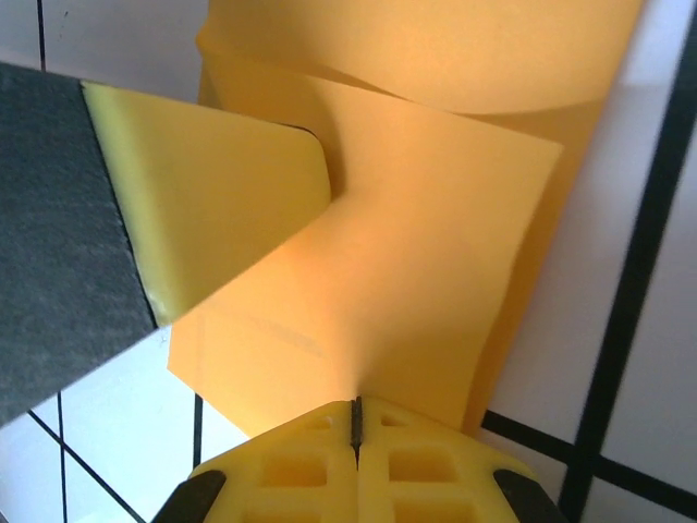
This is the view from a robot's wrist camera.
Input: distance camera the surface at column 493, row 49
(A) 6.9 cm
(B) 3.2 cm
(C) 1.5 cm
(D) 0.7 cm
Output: A
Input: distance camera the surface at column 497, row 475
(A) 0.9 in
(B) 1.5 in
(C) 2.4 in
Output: C
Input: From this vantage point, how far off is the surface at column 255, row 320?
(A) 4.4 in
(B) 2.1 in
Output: A
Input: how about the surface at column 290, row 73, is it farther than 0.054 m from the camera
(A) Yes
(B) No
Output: A
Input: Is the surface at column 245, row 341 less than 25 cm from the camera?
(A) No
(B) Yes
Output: B
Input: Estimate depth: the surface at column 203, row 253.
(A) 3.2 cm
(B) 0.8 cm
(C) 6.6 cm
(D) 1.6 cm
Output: C
